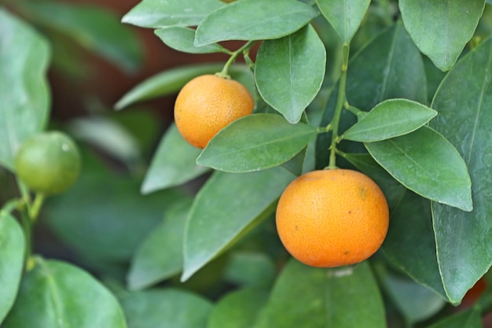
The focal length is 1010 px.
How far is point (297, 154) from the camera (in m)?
0.37
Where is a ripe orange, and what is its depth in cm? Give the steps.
Position in the image: (332, 218)
Endpoints: (277, 222), (388, 213)
Apparent size = √((388 − 277)² + (222 − 213)²) = 111 px
Actual size ≈ 3.8 cm
Distance = focal length × actual size ÷ apparent size = 1010 × 3.8 ÷ 111 = 34.6 cm
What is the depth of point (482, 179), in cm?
36.1
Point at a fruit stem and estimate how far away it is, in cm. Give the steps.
Position in the image: (339, 106)
Endpoints: (330, 167), (347, 43)
Apparent size = √((347 − 330)² + (167 − 43)²) = 125 px
Actual size ≈ 4.6 cm
Distance = focal length × actual size ÷ apparent size = 1010 × 4.6 ÷ 125 = 37.2 cm
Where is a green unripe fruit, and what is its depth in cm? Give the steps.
Position in the image: (48, 163)
Endpoints: (16, 170), (79, 156)
Apparent size = √((79 − 16)² + (170 − 156)²) = 65 px
Actual size ≈ 3.1 cm
Distance = focal length × actual size ÷ apparent size = 1010 × 3.1 ÷ 65 = 48.2 cm
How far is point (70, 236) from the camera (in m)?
0.68
